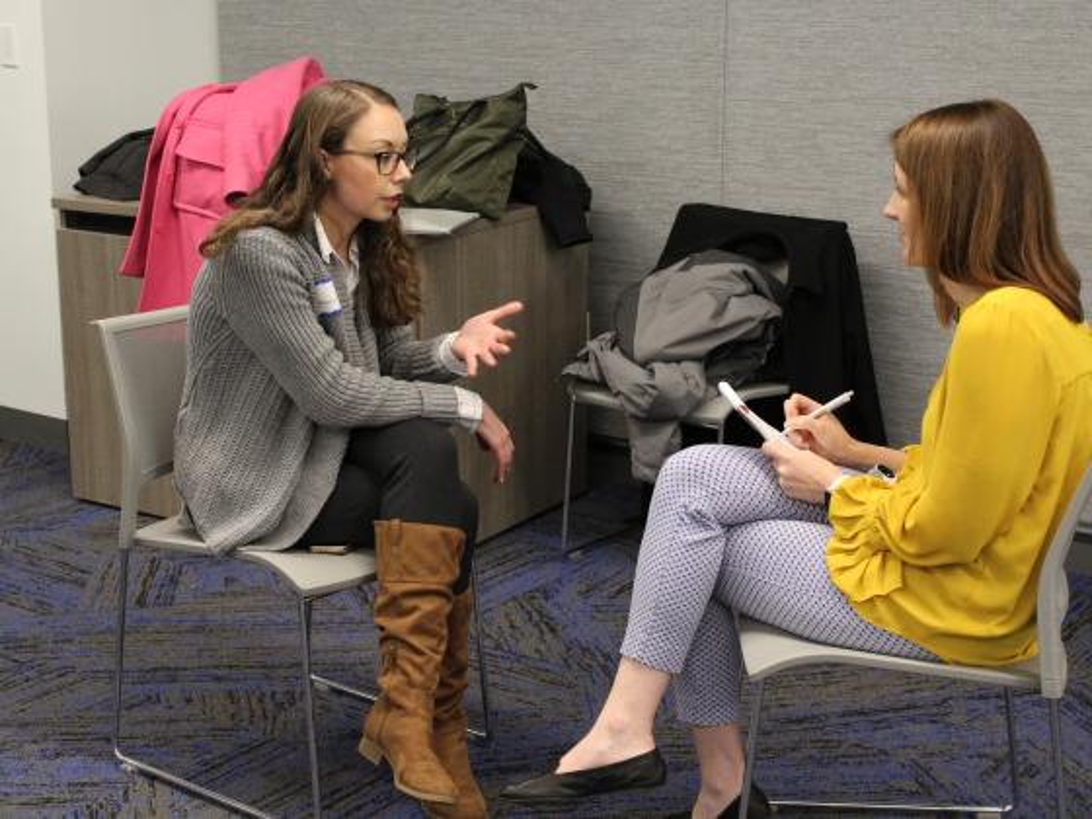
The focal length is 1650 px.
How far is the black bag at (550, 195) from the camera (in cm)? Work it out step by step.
Edges: (517, 162), (592, 238)
True size ≈ 24.2 cm
Size in pixels = √((592 − 517)² + (238 − 162)²) = 107 px
Distance = focal length × true size / size in pixels = 1650 × 24.2 / 107 = 373.2 cm
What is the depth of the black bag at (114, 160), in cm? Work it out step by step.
Edges: (74, 189), (153, 129)
True size ≈ 23.0 cm
Size in pixels = √((153 − 74)² + (189 − 129)²) = 99 px
Distance = focal length × true size / size in pixels = 1650 × 23.0 / 99 = 383.3 cm
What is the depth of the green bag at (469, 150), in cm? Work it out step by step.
Edges: (491, 94), (491, 219)
True size ≈ 27.0 cm
Size in pixels = 219 − 94 = 125 px
Distance = focal length × true size / size in pixels = 1650 × 27.0 / 125 = 356.4 cm
